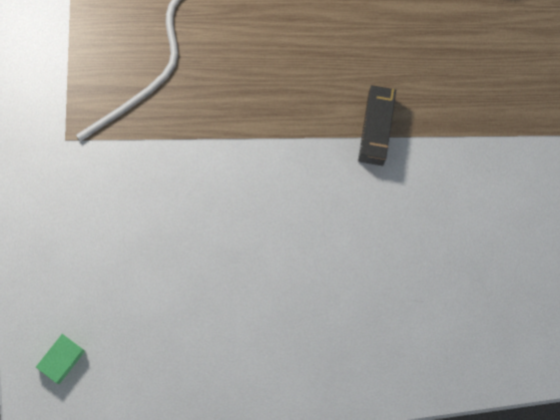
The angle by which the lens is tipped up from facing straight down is 14°.
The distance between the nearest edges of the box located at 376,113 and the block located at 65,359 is 26.4 cm.
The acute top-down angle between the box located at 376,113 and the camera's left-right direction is 80°.
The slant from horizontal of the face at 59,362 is 0°.
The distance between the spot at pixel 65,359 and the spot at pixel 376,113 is 31.2 cm.
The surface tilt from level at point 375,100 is 0°.
